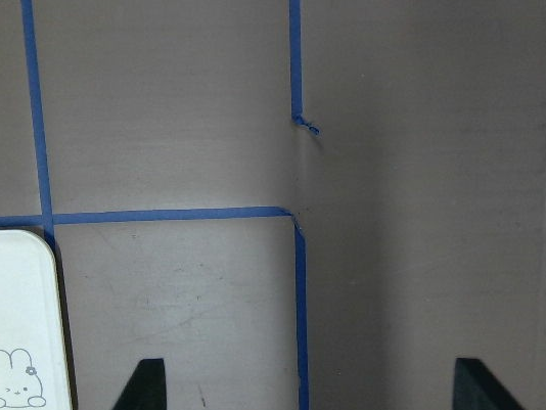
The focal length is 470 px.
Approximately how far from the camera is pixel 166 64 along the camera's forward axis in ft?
1.417

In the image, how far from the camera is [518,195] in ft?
1.487

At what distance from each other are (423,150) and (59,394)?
431 millimetres

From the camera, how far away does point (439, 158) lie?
17.60 inches

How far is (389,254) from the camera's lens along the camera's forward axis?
1.515 ft

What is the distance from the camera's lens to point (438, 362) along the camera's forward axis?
0.480 m

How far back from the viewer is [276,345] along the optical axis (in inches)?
18.73

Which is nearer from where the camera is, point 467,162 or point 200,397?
point 467,162

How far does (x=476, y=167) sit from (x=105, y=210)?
355mm

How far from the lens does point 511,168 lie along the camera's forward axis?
0.449m

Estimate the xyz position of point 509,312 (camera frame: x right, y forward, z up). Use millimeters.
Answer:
(236, 472, -107)

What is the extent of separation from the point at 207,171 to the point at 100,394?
25.2cm

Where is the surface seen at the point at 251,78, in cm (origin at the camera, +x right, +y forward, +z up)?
(-2.0, 43.4, 11.7)

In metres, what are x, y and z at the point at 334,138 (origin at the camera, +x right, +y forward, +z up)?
(0.058, 0.444, 0.062)

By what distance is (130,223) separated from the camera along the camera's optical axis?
1.493 ft

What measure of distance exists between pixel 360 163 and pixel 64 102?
28.0cm

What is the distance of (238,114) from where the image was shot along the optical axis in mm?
439

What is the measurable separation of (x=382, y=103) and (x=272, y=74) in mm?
106

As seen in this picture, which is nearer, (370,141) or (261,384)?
(370,141)

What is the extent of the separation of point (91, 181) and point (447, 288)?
359 millimetres
